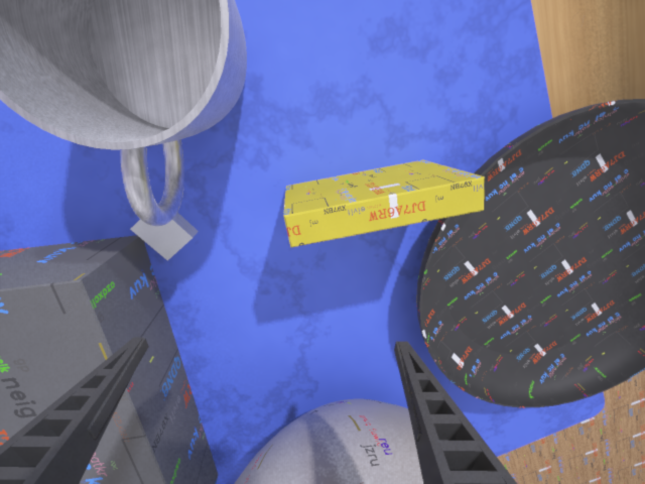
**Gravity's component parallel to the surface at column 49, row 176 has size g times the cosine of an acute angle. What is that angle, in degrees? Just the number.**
90

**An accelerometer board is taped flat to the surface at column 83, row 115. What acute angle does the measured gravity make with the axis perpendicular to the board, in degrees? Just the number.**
89

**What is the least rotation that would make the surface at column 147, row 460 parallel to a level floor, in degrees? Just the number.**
1

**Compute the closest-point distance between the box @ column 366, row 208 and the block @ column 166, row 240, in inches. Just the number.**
2.6

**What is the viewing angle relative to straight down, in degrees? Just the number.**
21

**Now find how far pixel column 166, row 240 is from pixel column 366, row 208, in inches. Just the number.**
5.3

